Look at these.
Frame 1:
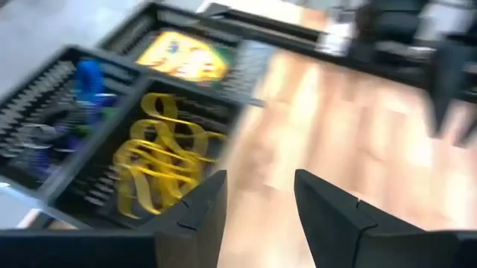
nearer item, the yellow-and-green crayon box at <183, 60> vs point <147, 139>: point <147, 139>
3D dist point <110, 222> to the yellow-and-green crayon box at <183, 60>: 19 centimetres
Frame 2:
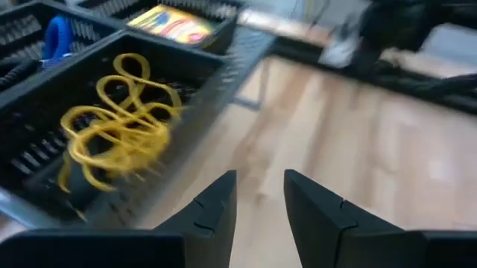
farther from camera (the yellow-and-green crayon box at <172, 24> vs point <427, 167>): point <427, 167>
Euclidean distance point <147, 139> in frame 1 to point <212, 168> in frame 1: 7 centimetres
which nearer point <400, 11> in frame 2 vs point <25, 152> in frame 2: point <25, 152> in frame 2
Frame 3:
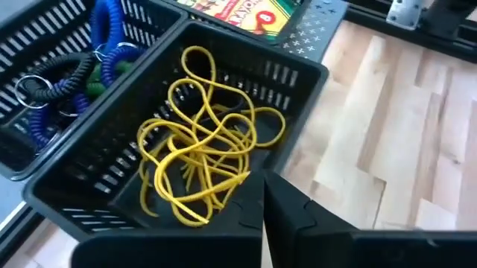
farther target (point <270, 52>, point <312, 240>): point <270, 52>
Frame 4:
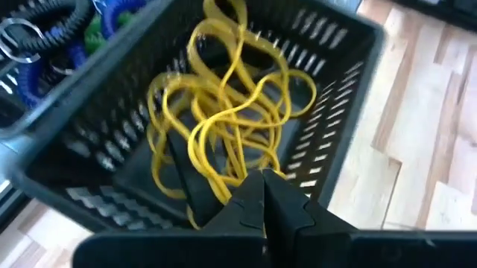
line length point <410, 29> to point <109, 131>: 46 centimetres
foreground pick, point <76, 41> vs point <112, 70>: point <112, 70>
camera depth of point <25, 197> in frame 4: 26 centimetres
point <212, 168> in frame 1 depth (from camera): 25 centimetres
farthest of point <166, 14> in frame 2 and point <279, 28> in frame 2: point <279, 28> in frame 2
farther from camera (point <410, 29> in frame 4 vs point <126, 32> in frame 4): point <410, 29> in frame 4
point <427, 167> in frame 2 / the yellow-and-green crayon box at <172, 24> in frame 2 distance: 42 centimetres
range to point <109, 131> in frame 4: 13 centimetres
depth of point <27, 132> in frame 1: 25 centimetres
